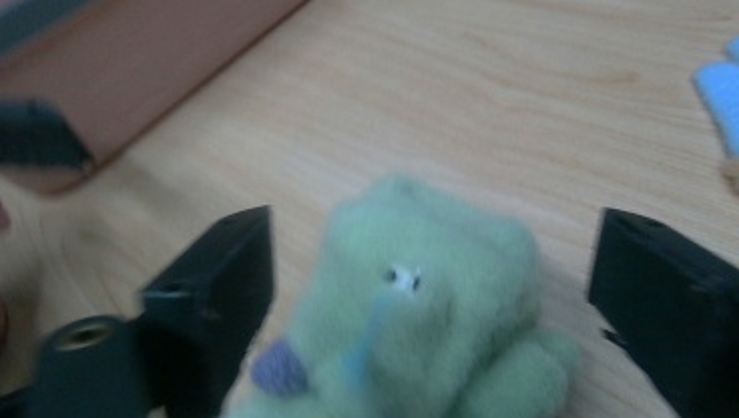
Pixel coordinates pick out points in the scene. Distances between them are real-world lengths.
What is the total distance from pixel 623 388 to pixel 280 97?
0.727 feet

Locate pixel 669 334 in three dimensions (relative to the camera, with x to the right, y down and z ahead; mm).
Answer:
(50, 21, 70)

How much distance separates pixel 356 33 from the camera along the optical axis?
283 millimetres

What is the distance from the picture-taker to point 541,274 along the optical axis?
16.2cm

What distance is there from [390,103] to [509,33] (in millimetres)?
83

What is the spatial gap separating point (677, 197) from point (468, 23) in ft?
0.517

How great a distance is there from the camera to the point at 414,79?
9.60 inches

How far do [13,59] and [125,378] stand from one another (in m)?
0.213

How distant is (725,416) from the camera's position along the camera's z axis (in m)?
0.065

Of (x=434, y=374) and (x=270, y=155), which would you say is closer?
(x=434, y=374)

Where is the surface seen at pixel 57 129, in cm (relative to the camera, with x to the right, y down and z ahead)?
(-10.2, -2.6, 14.7)

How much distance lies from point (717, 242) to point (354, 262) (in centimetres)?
13.4

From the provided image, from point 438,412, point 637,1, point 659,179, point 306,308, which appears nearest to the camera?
point 438,412

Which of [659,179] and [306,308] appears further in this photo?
[659,179]

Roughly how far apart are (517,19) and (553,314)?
7.25 inches

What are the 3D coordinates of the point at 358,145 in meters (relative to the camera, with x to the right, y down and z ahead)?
(-0.005, -0.032, 0.223)

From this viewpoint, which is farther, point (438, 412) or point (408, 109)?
point (408, 109)

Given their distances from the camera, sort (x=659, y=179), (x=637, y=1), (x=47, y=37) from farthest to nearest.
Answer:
(x=637, y=1) > (x=47, y=37) > (x=659, y=179)

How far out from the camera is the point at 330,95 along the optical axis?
0.825 ft

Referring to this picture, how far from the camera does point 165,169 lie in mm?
245

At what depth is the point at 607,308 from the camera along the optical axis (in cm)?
8.7

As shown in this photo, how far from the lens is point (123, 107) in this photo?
0.251 meters

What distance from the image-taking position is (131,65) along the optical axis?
24.3 cm
